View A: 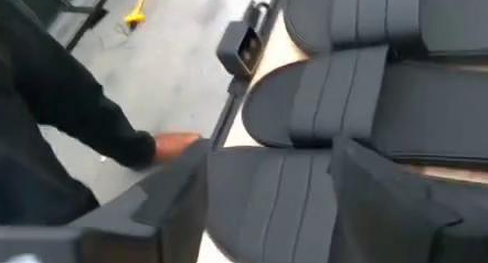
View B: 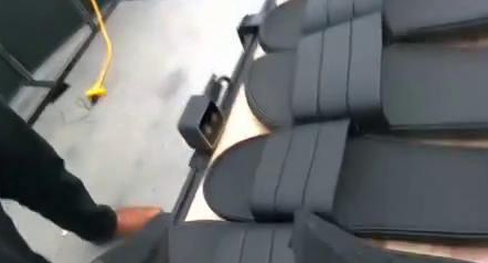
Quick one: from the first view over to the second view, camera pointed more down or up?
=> Up.
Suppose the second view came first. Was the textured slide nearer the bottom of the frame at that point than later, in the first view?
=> Yes.
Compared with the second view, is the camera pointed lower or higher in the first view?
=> Lower.
